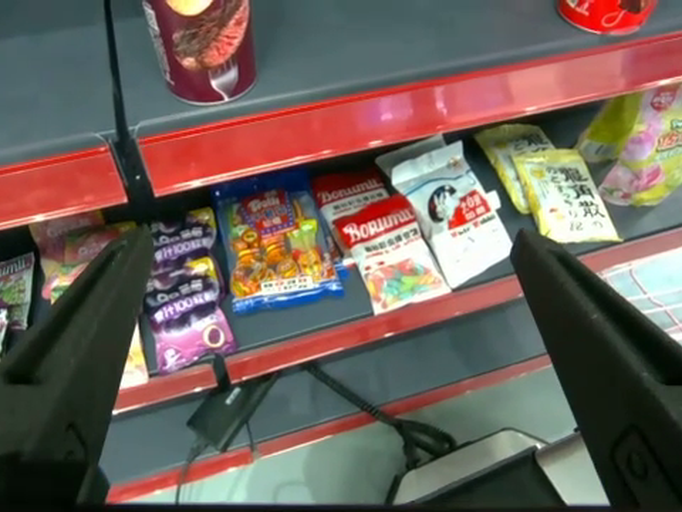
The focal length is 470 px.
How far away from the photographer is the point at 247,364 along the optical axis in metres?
0.660

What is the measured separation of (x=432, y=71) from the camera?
34.6cm

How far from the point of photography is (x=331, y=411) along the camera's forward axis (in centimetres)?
102.4

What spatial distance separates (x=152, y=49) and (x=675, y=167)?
2.698 ft

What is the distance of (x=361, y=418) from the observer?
3.414 feet

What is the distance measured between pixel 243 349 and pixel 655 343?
0.602 meters

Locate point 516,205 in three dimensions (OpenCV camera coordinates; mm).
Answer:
(299, -86, 825)

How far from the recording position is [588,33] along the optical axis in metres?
0.382

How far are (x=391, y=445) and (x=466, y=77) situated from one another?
0.918m

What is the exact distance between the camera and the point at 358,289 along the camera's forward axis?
710 mm

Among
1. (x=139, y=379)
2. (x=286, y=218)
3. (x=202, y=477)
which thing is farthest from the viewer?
(x=202, y=477)

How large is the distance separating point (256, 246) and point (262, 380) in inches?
16.34

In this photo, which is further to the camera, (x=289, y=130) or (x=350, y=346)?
(x=350, y=346)

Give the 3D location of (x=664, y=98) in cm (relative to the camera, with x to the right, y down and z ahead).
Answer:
(47.9, -23.4, 73.3)

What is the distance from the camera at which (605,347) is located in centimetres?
9.3

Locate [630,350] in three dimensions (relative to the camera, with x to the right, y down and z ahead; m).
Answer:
(0.054, 0.018, 0.090)

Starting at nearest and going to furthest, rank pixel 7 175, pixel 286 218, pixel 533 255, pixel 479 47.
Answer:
1. pixel 533 255
2. pixel 7 175
3. pixel 479 47
4. pixel 286 218

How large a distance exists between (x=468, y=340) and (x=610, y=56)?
0.851 meters

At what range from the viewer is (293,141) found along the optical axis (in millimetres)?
328

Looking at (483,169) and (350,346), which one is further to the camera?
(483,169)

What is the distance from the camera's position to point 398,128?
0.351 m

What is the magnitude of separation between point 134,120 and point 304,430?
2.791 feet
